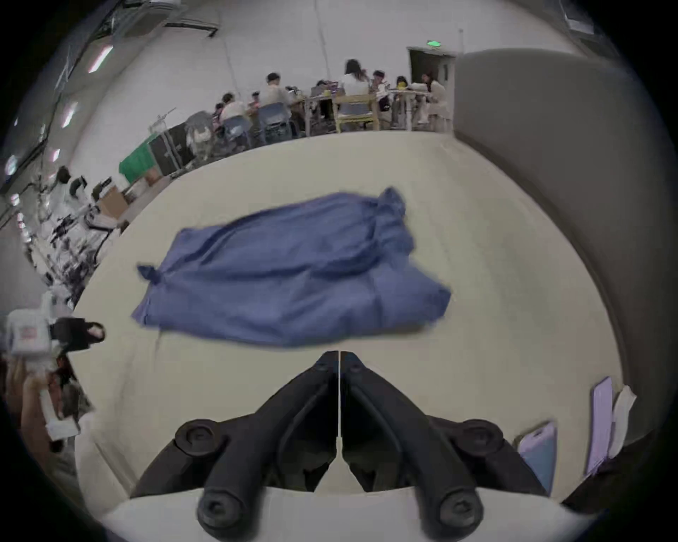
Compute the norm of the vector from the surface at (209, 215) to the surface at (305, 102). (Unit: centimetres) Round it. 327cm
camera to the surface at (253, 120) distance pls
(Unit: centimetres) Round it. 260cm
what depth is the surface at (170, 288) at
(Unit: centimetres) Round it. 32cm
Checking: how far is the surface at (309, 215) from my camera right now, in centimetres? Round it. 41cm
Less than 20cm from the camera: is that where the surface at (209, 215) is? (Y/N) N
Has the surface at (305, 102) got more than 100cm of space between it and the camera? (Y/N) Y
